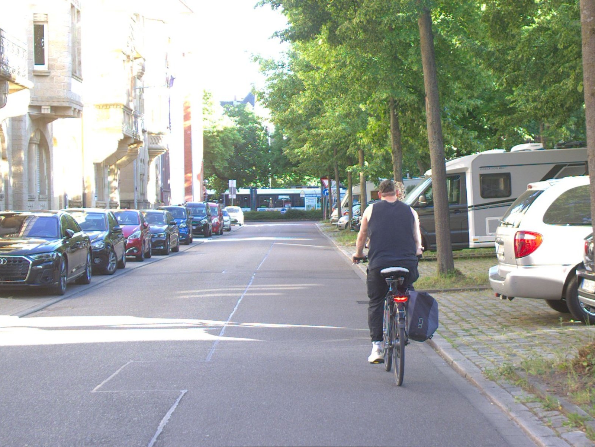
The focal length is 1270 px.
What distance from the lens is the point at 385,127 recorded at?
37.1m

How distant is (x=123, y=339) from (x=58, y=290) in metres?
8.33

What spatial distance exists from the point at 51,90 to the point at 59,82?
1.17 feet

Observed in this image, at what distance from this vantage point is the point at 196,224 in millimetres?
51265

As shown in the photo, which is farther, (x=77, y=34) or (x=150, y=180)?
(x=150, y=180)

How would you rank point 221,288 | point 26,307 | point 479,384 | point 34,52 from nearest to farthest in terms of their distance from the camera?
point 479,384 → point 26,307 → point 221,288 → point 34,52

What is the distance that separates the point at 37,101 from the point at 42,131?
222 inches

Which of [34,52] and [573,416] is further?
[34,52]

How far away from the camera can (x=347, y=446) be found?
7.81 meters

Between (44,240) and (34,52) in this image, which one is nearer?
(44,240)

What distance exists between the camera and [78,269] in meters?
23.0

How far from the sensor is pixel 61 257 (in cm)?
2194

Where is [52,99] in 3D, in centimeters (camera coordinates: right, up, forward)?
(-713, 359, 3712)

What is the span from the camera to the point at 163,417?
8774 millimetres

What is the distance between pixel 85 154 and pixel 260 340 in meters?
34.2

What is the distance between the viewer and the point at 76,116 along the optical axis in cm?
4412

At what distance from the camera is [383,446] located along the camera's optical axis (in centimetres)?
781

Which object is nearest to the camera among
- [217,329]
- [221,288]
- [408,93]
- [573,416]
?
[573,416]

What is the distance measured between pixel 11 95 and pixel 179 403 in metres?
21.2

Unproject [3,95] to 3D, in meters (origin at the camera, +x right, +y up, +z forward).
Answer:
(-6.80, 2.93, 29.48)

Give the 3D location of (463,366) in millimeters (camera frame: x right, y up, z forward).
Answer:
(1574, -1346, 12094)

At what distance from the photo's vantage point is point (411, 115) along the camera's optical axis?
3729cm

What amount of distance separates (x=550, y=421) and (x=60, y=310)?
1184 cm
